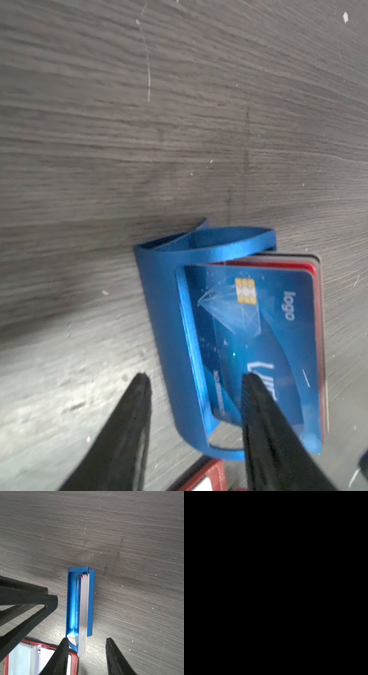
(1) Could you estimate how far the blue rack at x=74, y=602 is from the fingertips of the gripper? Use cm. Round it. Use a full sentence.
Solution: The distance separating the blue rack at x=74, y=602 from the fingertips is 7 cm.
